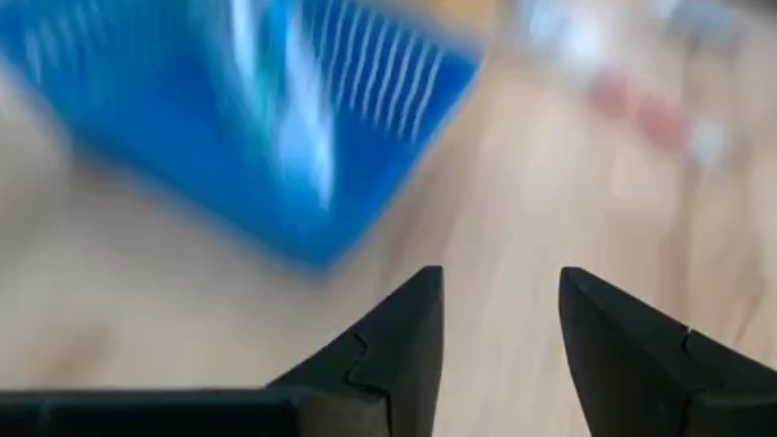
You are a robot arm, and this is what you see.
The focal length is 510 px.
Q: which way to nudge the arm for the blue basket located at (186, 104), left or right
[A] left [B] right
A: [A] left
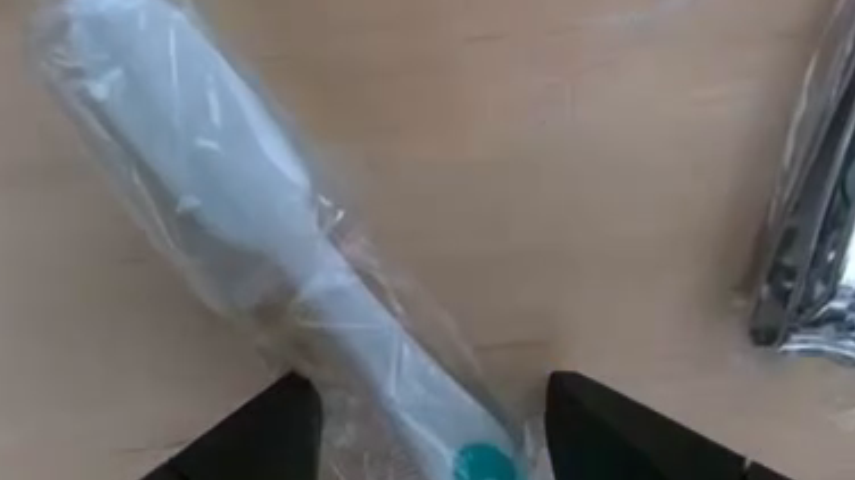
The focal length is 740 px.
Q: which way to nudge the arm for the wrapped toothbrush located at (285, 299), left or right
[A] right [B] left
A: [B] left
